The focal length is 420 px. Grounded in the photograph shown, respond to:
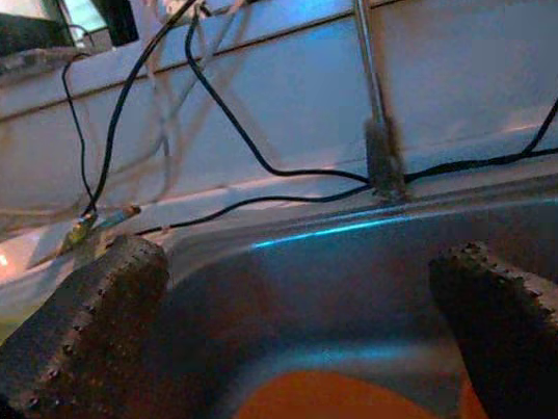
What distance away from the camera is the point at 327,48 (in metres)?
0.45

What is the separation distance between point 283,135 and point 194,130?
0.360 feet

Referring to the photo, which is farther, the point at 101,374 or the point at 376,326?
the point at 376,326

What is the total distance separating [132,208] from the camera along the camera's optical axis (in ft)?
1.08

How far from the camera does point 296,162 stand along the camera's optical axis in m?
0.51

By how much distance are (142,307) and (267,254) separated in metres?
0.37

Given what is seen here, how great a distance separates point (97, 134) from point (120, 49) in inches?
4.42

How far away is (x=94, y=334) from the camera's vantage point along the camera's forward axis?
6.6 cm

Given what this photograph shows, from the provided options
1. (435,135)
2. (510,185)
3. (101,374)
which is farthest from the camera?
(435,135)

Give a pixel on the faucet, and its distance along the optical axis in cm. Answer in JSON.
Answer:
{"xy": [377, 128], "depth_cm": 41.3}

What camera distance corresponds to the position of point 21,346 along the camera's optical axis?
5.9 cm

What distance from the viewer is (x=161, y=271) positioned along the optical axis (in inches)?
3.75

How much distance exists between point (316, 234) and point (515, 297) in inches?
14.63

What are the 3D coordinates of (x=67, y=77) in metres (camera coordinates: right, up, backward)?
(-0.260, 0.162, -0.511)

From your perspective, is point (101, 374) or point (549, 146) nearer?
point (101, 374)

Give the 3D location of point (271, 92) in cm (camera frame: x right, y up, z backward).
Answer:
(-0.8, 13.4, -47.8)

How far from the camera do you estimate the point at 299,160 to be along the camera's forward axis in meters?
0.51

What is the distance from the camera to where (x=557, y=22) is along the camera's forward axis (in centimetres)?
41.3
